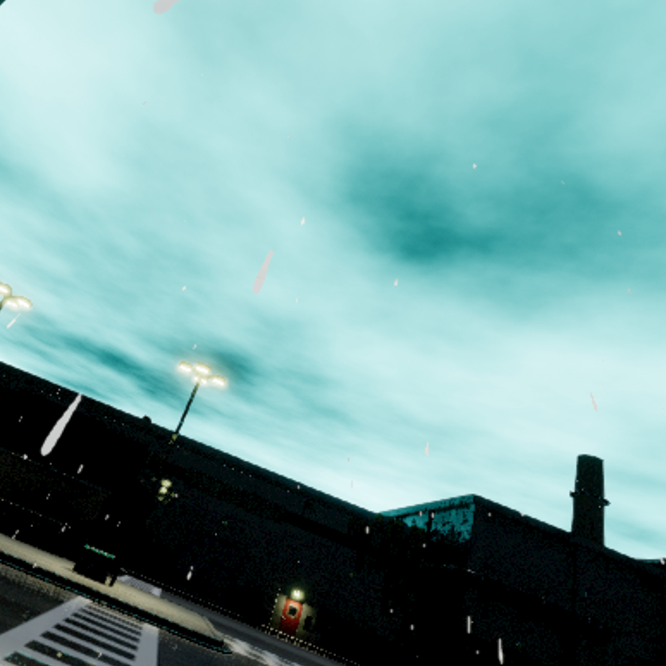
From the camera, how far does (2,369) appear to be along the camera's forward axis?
153ft

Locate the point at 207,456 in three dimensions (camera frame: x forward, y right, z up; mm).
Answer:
(49474, -11509, -10377)

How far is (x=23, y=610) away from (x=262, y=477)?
125 ft

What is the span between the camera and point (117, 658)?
11971 mm

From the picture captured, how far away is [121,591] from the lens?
2379 centimetres

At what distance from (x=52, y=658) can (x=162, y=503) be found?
3974cm

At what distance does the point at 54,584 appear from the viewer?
1903 cm

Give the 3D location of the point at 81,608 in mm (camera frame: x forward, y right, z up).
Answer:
(16590, -7470, -7815)

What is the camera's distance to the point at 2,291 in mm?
25725

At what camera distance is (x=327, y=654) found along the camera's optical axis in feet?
149

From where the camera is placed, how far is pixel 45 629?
11673 millimetres

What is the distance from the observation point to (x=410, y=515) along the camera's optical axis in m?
69.3

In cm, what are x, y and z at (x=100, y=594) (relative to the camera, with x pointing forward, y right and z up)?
(1972, -822, -881)

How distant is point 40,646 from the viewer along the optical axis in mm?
10091
